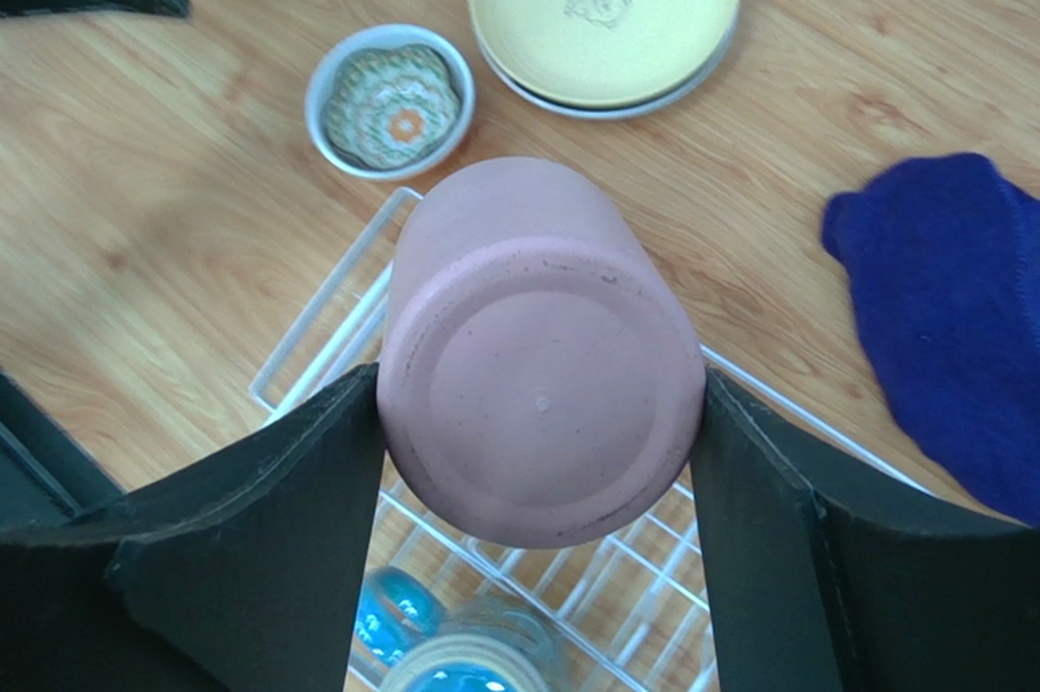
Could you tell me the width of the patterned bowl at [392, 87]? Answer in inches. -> 4.6 inches
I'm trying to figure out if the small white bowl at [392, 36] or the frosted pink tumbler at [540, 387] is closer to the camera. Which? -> the frosted pink tumbler
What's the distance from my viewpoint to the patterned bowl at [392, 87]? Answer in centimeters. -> 52.0 centimeters
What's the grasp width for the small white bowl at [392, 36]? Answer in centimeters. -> 11.8 centimeters
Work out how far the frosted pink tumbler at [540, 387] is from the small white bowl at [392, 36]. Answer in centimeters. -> 43.8 centimeters
